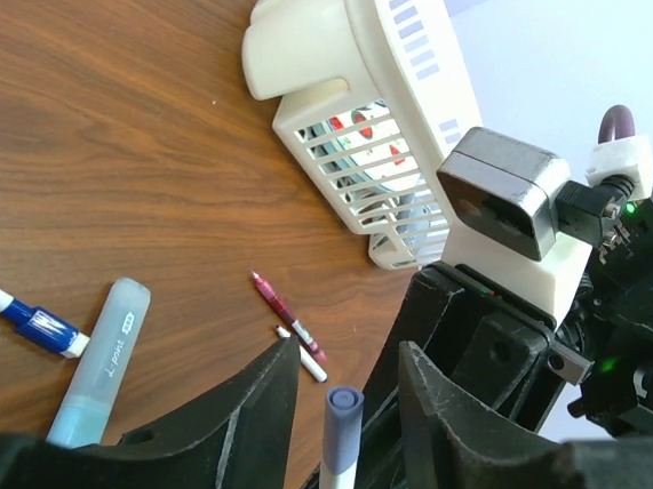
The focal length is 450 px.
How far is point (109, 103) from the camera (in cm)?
28.8
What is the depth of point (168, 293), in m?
0.300
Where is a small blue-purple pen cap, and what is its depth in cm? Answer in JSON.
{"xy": [343, 409], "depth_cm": 13.3}
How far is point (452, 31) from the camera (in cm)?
62.3
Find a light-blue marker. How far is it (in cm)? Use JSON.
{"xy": [79, 426], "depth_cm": 21.6}
